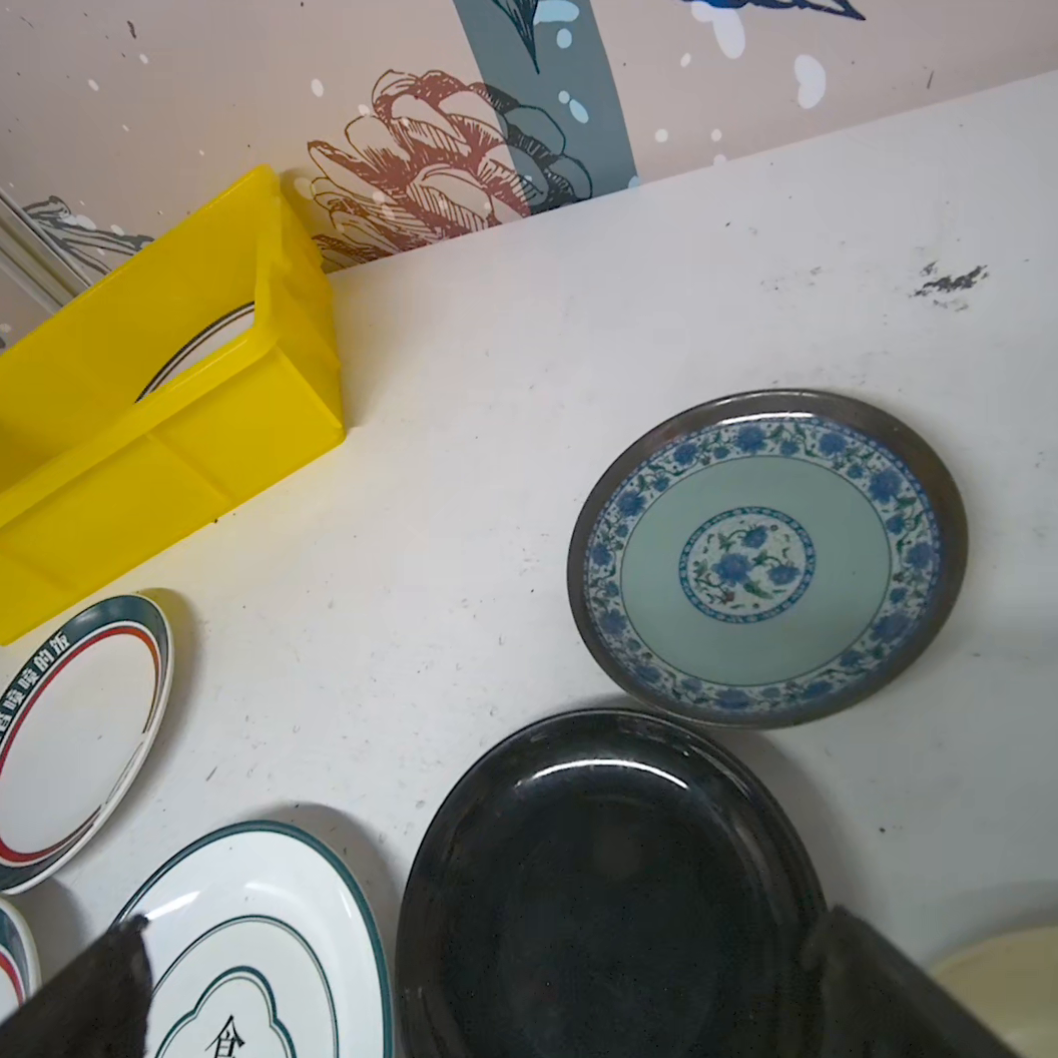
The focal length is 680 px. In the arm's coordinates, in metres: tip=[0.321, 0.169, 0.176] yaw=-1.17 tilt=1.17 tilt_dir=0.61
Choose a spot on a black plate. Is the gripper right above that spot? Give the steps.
Black plate: pixel (615, 934)
Spot straight below the gripper: (715, 1052)
Gap right in the image ≈ -0.028 m
Gap up in the image ≈ 0.033 m
Image right, in the arm's axes = (cos(yaw), sin(yaw)) = (cos(-1.17), sin(-1.17)) = (0.390, -0.921)
Image up, in the arm's axes = (-sin(yaw), cos(yaw)) = (0.921, 0.390)
Move = gap right · image right + gap up · image up = -0.028 · (0.390, -0.921) + 0.033 · (0.921, 0.390) = (0.019, 0.039) m
New position = tip + move = (0.321, 0.169) + (0.019, 0.039) = (0.340, 0.208) m
Length of the move = √(0.019² + 0.039²) = 0.043 m
Lined up (within 0.02 m)? 0.043 ≥ 0.02, so no
